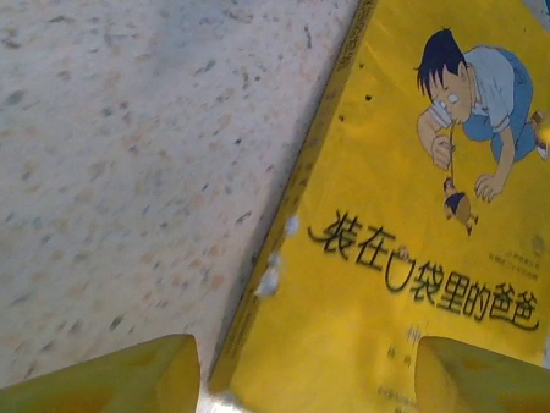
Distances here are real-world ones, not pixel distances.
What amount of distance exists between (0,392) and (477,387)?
0.226 ft

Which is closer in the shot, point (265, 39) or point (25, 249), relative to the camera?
point (25, 249)

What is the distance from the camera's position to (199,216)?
13.6 cm

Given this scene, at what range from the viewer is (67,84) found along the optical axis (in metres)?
0.118

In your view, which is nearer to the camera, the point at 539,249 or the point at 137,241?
the point at 137,241

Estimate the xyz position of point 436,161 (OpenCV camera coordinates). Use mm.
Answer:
(62, -17, 178)

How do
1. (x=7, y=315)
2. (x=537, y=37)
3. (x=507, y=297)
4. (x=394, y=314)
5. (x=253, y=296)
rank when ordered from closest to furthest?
(x=7, y=315) < (x=253, y=296) < (x=394, y=314) < (x=507, y=297) < (x=537, y=37)

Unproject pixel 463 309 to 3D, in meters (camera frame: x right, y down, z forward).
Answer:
(0.072, 0.039, 0.179)

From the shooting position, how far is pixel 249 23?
0.494 feet

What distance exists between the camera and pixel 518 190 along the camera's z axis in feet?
0.677

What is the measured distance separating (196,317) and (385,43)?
0.115 metres

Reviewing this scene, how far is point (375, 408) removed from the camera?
0.150 meters

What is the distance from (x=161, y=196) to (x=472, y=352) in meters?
0.086

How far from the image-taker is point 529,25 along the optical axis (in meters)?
0.223

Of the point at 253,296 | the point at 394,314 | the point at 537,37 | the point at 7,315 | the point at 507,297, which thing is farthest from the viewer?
the point at 537,37

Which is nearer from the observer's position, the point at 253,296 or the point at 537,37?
the point at 253,296

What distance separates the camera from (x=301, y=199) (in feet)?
0.470

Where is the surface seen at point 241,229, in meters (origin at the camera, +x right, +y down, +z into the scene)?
(-0.010, 0.007, 0.144)

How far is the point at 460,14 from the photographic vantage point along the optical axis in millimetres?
196

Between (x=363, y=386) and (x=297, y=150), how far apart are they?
78 millimetres

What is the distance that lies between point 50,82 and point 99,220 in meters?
0.035

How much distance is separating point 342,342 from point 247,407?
0.035m

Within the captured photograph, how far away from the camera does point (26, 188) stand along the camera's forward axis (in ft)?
0.368
